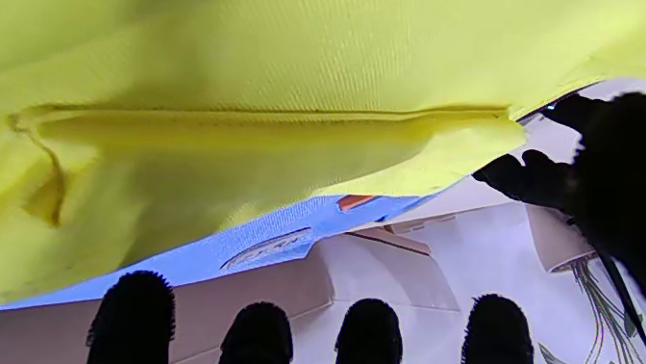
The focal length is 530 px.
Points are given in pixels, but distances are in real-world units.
A straight line from pixel 392,279 to pixel 383,225 would be 9 centimeters long.
Of pixel 612,363 and pixel 414,266, the one farther from the camera is pixel 612,363.
Out of pixel 608,281 and pixel 392,279, the one further from the camera is pixel 608,281.
The distance between the lens and pixel 453,207 is 64 centimeters.
Between pixel 534,295 and pixel 383,225, the greater distance from the camera belongs to pixel 534,295.
